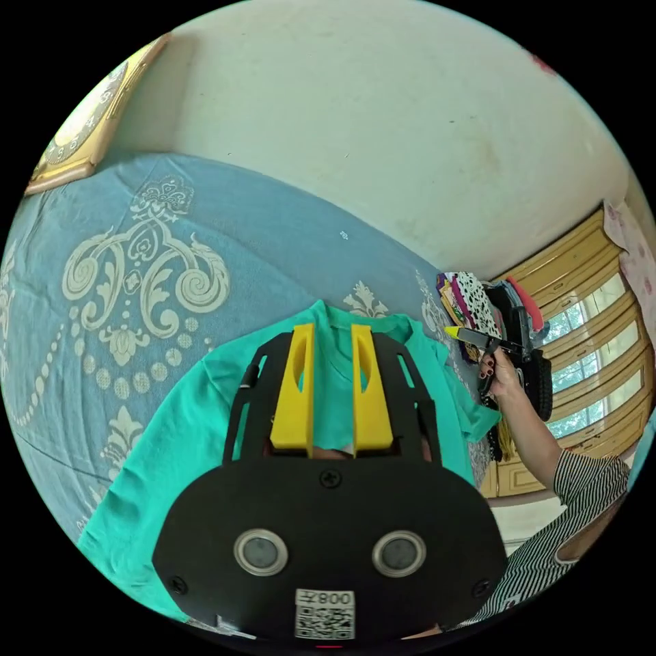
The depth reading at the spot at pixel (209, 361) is 9 inches.
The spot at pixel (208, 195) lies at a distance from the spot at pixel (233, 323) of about 15 inches.
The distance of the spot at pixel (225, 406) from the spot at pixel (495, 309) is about 73 inches.
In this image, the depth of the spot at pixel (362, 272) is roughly 24 inches.
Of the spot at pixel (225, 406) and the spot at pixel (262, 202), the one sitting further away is the spot at pixel (262, 202).
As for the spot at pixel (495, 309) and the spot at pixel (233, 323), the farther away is the spot at pixel (495, 309).
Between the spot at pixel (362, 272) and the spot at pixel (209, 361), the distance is 21 inches.
